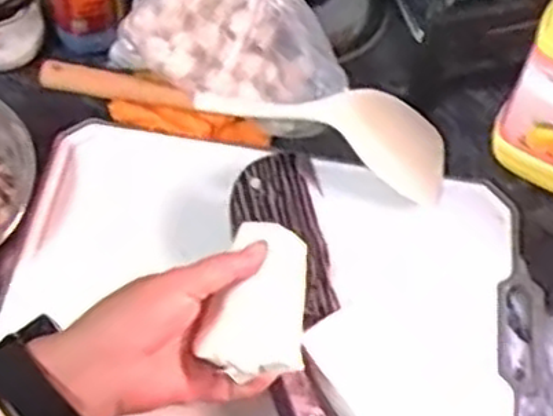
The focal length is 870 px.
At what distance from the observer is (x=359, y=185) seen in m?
0.707

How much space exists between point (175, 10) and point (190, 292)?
31.4 centimetres

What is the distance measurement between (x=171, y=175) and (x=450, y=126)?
0.250m

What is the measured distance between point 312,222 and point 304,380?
142 mm

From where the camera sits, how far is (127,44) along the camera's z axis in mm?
727

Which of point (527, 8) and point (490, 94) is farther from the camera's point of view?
point (490, 94)

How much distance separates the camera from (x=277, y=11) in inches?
27.69

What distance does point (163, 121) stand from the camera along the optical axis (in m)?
0.719

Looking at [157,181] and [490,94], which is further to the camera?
[490,94]

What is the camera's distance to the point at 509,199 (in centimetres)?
72.2

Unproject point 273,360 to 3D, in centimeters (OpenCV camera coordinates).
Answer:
(-0.2, 8.2, 47.9)

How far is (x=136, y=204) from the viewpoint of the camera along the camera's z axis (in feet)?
2.263

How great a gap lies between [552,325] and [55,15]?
0.478 meters

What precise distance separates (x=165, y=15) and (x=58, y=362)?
1.160 feet

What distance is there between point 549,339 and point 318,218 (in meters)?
0.194

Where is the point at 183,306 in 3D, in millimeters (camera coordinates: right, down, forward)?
(-49, 51, 454)

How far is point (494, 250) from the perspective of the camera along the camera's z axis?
2.279 ft

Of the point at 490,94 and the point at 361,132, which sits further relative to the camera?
the point at 490,94

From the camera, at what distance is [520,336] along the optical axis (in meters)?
0.664

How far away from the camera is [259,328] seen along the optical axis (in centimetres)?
48.0

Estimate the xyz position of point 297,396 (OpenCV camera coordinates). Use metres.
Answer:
(0.014, 0.124, 0.585)
